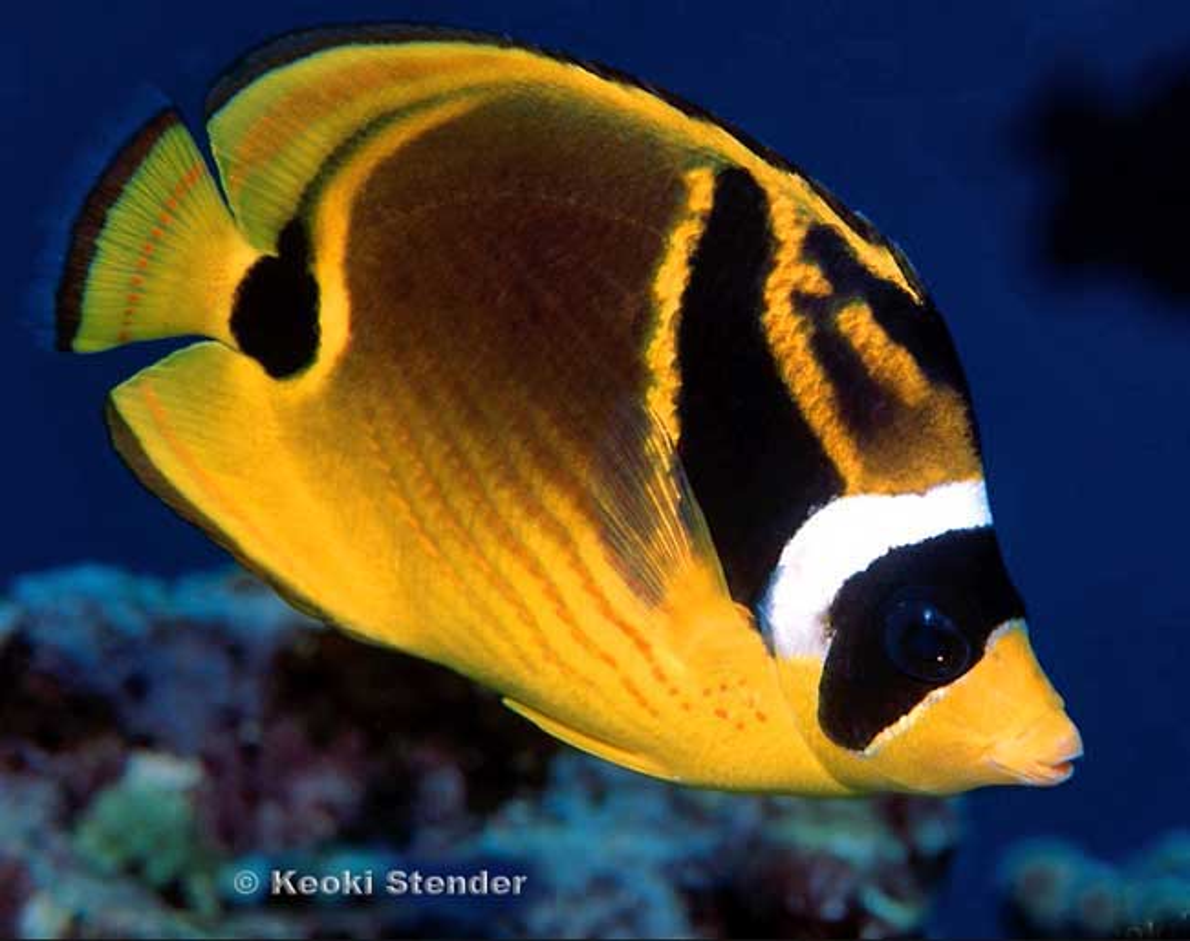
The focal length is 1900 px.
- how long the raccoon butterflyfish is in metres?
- It measures roughly 0.168 metres.
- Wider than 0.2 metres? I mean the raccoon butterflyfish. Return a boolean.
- False
